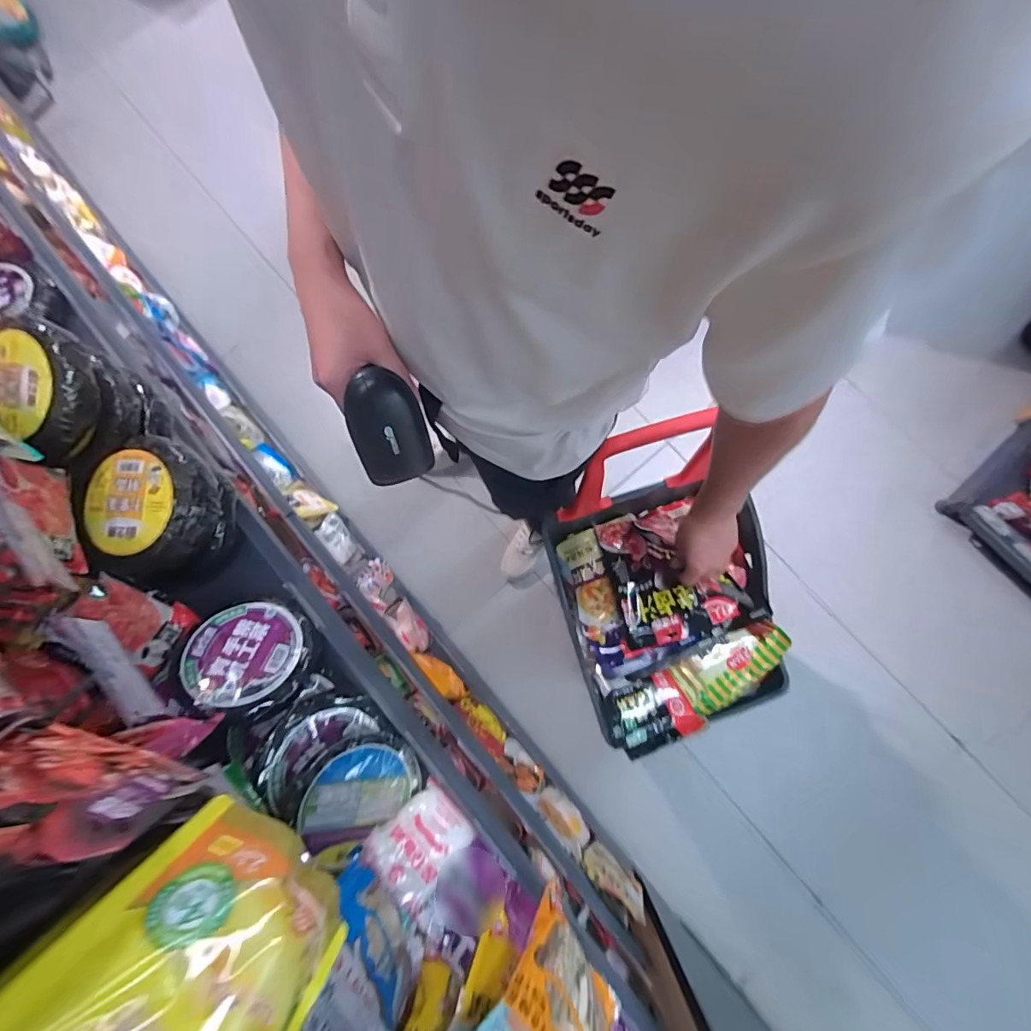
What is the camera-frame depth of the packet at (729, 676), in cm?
89.7
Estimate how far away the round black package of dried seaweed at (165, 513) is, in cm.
74.9
